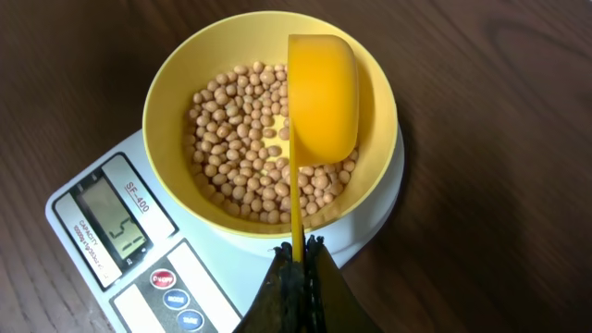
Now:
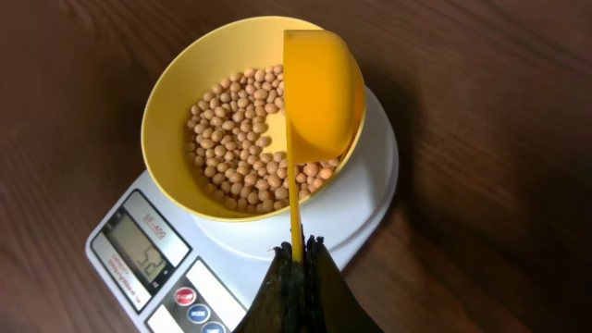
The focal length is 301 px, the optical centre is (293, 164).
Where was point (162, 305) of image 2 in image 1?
[134, 285]
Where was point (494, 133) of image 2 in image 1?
[482, 168]
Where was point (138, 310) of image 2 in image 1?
[103, 286]
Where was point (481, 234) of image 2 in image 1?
[458, 258]
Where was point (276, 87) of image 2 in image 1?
hidden
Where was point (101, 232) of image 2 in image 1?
[68, 193]
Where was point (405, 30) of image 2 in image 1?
[420, 52]
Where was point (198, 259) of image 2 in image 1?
[184, 241]
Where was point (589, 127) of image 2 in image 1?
[557, 179]
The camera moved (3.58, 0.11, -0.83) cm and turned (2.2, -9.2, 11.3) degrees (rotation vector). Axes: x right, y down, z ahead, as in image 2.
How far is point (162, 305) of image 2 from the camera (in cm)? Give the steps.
Same point in image 1: (134, 285)
Lens distortion: small
With the camera's turn undone = (134, 285) rotated by (-2.2, 9.2, -11.3) degrees = (215, 314)
Parallax in x = 215 − 162 = 53 px
Pixels from centre = 215 − 293 = -78 px
Depth = (focal length × move right − pixels from centre × move ahead) ÷ parallax = (301 × 3.58 − (-78) × (-0.83)) ÷ 53 = (1077.58 − 64.74) ÷ 53 = 1012.84 ÷ 53 = 19.1 cm
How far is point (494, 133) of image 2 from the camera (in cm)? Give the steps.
Same point in image 1: (482, 168)
Lens distortion: small
With the camera's turn undone = (482, 168) rotated by (-2.2, 9.2, -11.3) degrees = (555, 134)
Parallax in x = 555 − 494 = 61 px
Pixels from centre = 555 − 293 = 262 px
Depth = (focal length × move right − pixels from centre × move ahead) ÷ parallax = (301 × 3.58 − 262 × (-0.83)) ÷ 61 = (1077.58 − (-217.46)) ÷ 61 = 1295.04 ÷ 61 = 21.2 cm
